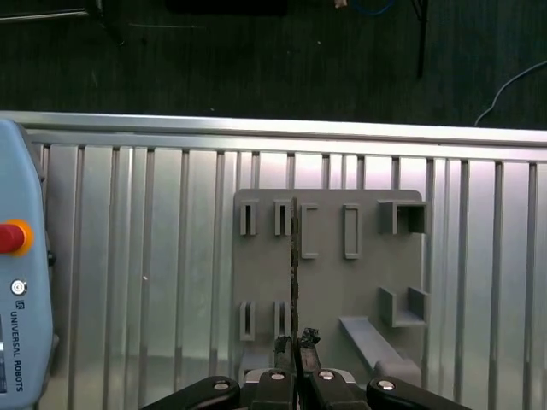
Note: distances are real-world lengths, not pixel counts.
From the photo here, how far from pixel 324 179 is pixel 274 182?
0.185 ft

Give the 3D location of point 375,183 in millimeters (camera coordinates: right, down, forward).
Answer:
(116, -30, 382)

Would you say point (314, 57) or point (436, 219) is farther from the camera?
point (314, 57)

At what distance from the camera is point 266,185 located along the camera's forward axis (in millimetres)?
381

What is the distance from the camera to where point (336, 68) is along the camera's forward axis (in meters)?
1.20

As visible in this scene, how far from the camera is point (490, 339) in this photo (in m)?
0.38

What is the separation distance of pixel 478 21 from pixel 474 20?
1.4cm

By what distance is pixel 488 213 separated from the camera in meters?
0.38

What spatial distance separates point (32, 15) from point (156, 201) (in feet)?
4.02

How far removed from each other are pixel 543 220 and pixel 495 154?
95mm

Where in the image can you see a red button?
[10, 237]

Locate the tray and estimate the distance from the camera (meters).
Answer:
(342,291), 0.374 meters

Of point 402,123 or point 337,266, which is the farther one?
point 402,123

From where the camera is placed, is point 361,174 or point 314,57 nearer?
point 361,174

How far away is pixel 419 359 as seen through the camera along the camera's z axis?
0.38 metres

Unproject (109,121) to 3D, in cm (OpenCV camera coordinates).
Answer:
(-18.3, -9.9, 37.9)

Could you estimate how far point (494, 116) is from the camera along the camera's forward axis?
1.21 metres

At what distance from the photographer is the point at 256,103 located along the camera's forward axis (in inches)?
46.99

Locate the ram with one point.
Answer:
(295, 257)

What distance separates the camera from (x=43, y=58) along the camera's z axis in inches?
47.54
